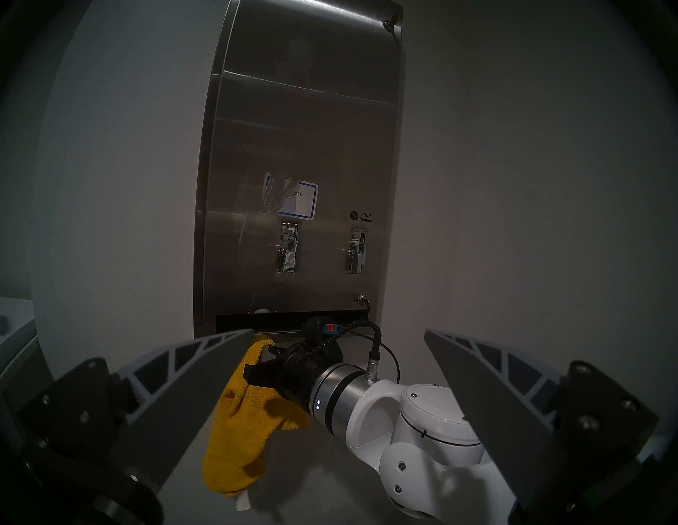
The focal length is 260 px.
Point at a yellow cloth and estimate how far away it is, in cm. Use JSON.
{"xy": [241, 425], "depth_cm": 30.5}
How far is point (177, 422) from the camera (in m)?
0.064
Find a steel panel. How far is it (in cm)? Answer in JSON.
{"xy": [304, 139], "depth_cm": 38.5}
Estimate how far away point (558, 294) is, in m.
0.447
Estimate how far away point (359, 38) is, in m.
0.394
